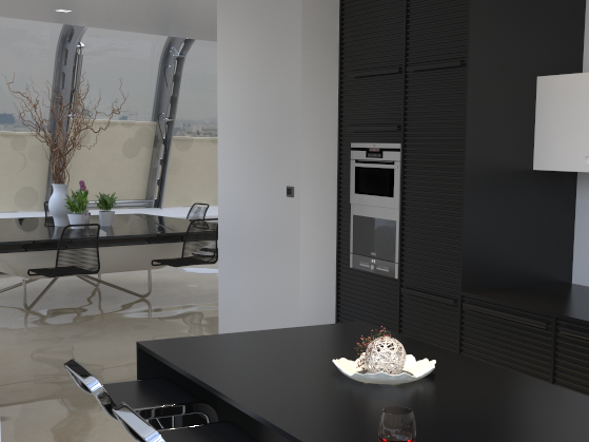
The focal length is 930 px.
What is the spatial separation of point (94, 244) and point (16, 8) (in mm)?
2545

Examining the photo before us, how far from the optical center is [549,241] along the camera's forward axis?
5.29 meters

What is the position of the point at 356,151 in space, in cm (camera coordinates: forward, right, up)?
(601, 40, 44)

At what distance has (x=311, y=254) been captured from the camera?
6214 millimetres

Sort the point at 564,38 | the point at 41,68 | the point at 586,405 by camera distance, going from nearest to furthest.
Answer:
the point at 586,405 → the point at 564,38 → the point at 41,68

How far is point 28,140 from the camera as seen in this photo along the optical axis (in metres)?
12.2

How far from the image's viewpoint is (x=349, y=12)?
6.08m

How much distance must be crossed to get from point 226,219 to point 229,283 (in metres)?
0.49

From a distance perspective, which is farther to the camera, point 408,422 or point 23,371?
point 23,371

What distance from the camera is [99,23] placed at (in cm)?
1062

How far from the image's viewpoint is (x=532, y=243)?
5236 millimetres

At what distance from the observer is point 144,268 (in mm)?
9954

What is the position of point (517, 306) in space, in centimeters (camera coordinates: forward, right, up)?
(460, 112, -43)

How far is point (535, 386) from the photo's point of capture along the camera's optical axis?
2.97 m

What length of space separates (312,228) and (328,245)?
6.6 inches

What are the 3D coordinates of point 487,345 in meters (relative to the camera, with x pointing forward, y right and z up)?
(4.84, 1.02, -0.66)

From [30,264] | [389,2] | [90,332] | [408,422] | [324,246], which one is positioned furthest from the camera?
[30,264]

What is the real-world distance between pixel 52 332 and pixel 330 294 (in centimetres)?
304

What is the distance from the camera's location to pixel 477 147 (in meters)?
5.01

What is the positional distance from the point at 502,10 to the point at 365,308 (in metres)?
2.06

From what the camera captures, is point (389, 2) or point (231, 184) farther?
point (231, 184)

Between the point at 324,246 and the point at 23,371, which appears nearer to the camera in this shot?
the point at 324,246

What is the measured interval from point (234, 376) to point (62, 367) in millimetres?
4120
